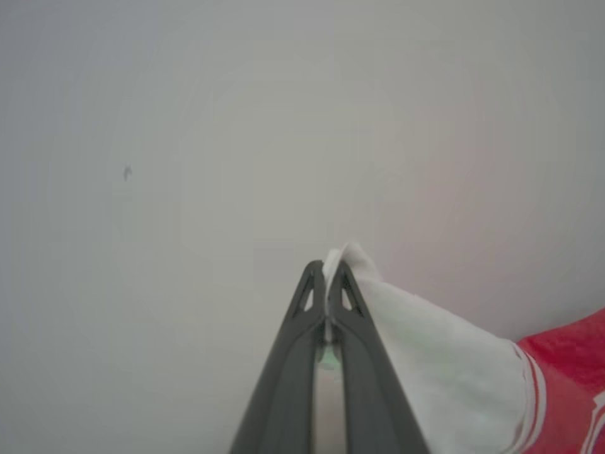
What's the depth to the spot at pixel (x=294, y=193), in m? Somewhere near 0.310 meters.
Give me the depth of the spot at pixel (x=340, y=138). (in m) It's 0.306 meters away.
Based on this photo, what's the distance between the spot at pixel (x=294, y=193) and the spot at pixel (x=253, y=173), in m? I get 0.045 meters.
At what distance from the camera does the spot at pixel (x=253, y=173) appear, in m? The camera is 0.310 meters from the spot at pixel (x=253, y=173).
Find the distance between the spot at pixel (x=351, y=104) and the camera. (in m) Close to 0.305 meters.
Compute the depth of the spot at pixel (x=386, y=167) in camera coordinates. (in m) 0.305 meters from the camera.
